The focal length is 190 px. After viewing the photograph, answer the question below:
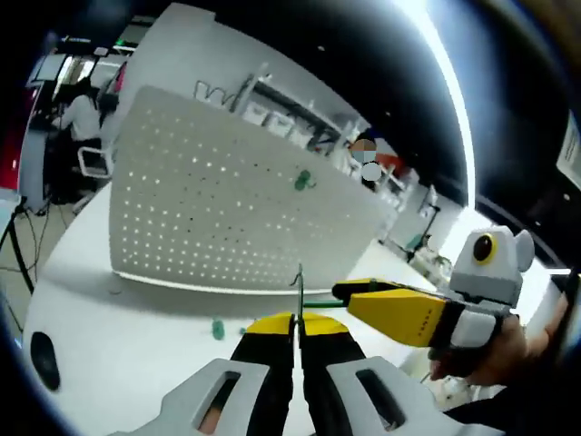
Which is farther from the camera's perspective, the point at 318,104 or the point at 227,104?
the point at 318,104

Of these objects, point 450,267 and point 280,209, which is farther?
point 450,267

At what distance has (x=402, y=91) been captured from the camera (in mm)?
1960

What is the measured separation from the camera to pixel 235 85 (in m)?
2.098

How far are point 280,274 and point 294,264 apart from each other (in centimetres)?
4.6

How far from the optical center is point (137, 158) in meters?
0.215

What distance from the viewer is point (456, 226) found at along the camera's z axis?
3880 millimetres

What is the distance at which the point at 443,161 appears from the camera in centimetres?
307.6

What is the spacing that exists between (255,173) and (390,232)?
534.6 cm

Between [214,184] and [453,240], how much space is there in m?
5.715

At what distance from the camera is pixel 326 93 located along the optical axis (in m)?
2.739

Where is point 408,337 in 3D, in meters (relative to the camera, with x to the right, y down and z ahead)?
(0.056, 0.057, 0.070)

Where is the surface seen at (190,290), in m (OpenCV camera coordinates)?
(-0.238, 0.155, 0.378)

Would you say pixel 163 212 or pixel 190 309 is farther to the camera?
pixel 190 309

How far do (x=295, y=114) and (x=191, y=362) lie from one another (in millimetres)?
3032

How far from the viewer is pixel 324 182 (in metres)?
0.409

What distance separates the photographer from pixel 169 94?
194 millimetres

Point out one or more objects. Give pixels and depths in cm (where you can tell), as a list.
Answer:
- white perforated mounting plate (209, 199): 31.1 cm
- seated person (80, 113)
- white table (119, 318)
- thin metal hook wire (300, 283)
